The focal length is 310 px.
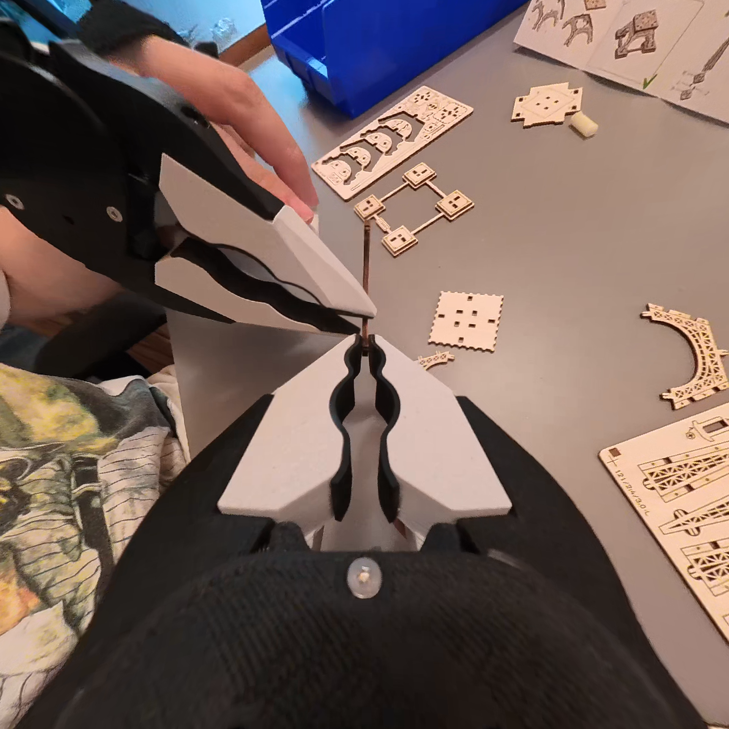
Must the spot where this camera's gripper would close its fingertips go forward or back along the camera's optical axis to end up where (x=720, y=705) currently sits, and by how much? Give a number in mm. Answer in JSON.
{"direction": "back", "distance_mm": 25}

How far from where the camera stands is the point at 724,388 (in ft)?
0.549

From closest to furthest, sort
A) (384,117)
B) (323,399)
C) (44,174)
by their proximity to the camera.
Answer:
1. (323,399)
2. (44,174)
3. (384,117)

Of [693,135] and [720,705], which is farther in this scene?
[693,135]

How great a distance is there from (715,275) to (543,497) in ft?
0.784

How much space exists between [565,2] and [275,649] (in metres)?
0.507

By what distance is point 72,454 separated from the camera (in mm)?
239

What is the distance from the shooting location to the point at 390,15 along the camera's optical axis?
0.314 meters

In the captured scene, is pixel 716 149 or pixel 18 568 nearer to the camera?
pixel 18 568

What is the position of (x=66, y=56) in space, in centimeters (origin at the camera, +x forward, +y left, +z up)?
(8.9, 8.7, 9.0)

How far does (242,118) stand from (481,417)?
148 millimetres

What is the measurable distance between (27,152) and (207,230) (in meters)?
0.061

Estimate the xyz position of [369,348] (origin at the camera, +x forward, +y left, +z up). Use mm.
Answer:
(131, -2, 7)

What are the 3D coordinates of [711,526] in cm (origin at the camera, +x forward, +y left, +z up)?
(14.8, -16.8, -7.8)

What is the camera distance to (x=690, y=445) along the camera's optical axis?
16.2 centimetres

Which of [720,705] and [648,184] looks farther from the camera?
[648,184]

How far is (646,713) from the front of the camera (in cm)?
3.8

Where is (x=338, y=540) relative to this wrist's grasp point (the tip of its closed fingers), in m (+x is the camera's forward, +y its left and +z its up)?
(0.043, 0.016, -0.127)

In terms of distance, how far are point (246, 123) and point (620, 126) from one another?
0.315 meters

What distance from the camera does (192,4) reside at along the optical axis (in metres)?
0.738

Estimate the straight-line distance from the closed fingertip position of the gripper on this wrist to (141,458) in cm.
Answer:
24.0

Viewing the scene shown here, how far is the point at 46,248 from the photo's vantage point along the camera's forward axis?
0.267 metres

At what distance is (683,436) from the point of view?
0.539ft

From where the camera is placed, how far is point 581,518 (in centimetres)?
6.2

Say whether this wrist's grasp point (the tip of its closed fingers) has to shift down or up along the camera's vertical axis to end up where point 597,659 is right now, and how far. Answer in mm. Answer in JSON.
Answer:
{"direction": "down", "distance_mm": 55}

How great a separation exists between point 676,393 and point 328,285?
202 millimetres

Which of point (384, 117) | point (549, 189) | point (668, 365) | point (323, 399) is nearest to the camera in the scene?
point (323, 399)
